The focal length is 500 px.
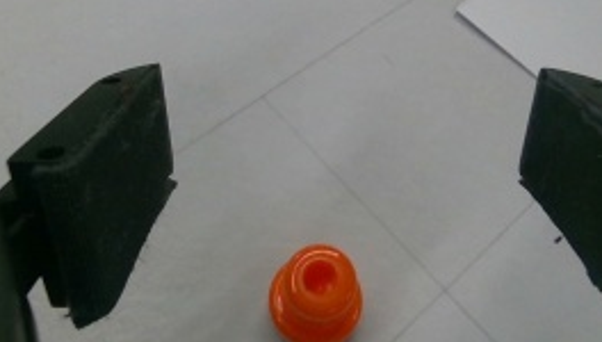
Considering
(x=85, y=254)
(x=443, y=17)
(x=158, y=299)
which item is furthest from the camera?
(x=443, y=17)

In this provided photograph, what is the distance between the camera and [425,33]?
196 mm

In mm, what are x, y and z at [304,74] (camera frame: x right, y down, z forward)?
(1, -37, 186)

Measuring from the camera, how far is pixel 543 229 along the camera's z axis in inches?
6.32

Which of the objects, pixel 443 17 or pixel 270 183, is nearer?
pixel 270 183

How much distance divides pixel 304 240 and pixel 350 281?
1.54 inches

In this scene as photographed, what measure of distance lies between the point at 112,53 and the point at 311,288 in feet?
0.41

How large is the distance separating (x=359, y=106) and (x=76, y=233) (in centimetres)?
12.3

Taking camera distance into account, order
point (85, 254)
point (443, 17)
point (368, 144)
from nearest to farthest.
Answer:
point (85, 254) < point (368, 144) < point (443, 17)

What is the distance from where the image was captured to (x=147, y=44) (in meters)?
0.19

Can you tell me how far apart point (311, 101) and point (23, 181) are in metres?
0.12

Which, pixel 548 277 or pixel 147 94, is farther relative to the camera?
pixel 548 277

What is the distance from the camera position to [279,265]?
154 millimetres

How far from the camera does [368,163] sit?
17.0 centimetres

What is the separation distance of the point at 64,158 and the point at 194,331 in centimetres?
8.7

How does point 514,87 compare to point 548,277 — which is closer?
point 548,277

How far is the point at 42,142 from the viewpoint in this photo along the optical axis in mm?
76

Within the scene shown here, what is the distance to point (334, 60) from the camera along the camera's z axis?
189mm

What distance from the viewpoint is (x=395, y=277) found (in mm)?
153

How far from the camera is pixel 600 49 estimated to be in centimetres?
19.4

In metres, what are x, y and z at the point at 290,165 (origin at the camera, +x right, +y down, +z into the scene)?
(-0.003, -0.002, 0.169)

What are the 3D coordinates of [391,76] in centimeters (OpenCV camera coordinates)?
(3.4, -3.6, 18.6)

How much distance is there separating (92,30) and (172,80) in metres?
0.04
